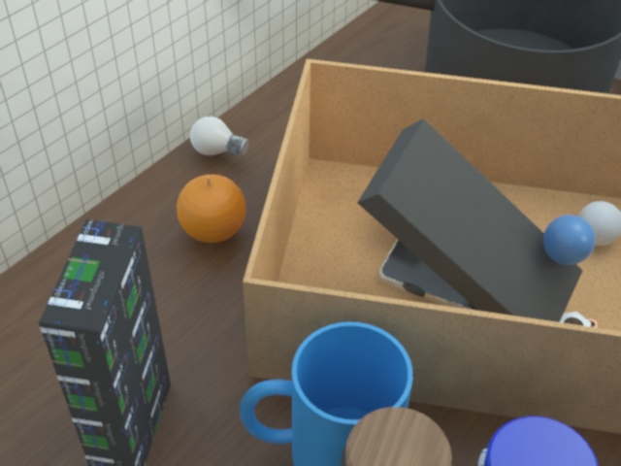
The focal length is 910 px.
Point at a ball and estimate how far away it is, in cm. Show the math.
Location: (569, 240)
Opposite edges: (543, 239), (594, 239)
Size in the image = 594 - 543 = 51 px
Real size: about 3.8 cm
Depth = focal length * real size / size in the image = 910 * 3.8 / 51 = 67.8 cm
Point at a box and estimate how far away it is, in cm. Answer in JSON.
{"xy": [109, 344], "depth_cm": 54.8}
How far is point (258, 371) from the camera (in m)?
0.72
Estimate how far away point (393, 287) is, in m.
0.79
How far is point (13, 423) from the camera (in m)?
0.70
